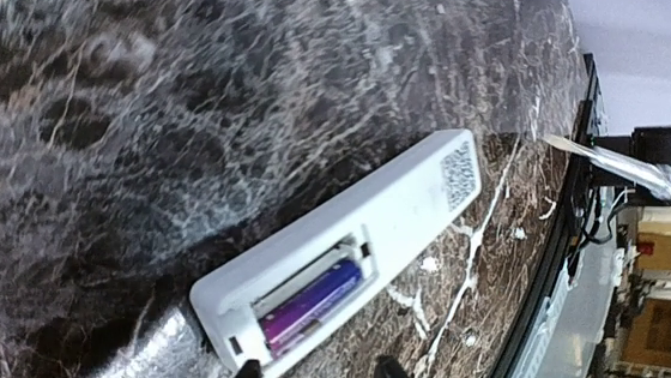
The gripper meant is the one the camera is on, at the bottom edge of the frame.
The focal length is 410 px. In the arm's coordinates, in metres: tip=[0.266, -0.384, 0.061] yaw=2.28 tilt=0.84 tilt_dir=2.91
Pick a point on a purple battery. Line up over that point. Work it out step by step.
Purple battery: at (285, 323)
Going straight down, the gripper lands at: (260, 343)
Error right in the image ≈ 0.010 m
Error up in the image ≈ 0.005 m
Image right, in the arm's axes = (cos(yaw), sin(yaw)) = (cos(2.28), sin(2.28)) = (-0.651, 0.759)
Image up, in the arm's axes = (-sin(yaw), cos(yaw)) = (-0.759, -0.651)
Move = error right × image right + error up × image up = 0.010 × (-0.651, 0.759) + 0.005 × (-0.759, -0.651) = (-0.010, 0.004) m
Goal = tip + move = (0.266, -0.384) + (-0.010, 0.004) = (0.256, -0.380) m
Distance to move = √((-0.010)² + 0.004²) = 0.011 m
Lined up before the move (within 0.02 m)? 0.011 < 0.02, so yes
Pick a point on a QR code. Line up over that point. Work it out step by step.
QR code: at (458, 167)
Going straight down, the gripper lands at: (260, 343)
Error right in the image ≈ 0.107 m
Error up in the image ≈ 0.051 m
Image right, in the arm's axes = (cos(yaw), sin(yaw)) = (cos(2.28), sin(2.28)) = (-0.651, 0.759)
Image up, in the arm's axes = (-sin(yaw), cos(yaw)) = (-0.759, -0.651)
Move = error right × image right + error up × image up = 0.107 × (-0.651, 0.759) + 0.051 × (-0.759, -0.651) = (-0.108, 0.048) m
Goal = tip + move = (0.266, -0.384) + (-0.108, 0.048) = (0.158, -0.336) m
Distance to move = √((-0.108)² + 0.048²) = 0.118 m
Lined up before the move (within 0.02 m)? 0.118 ≥ 0.02, so no
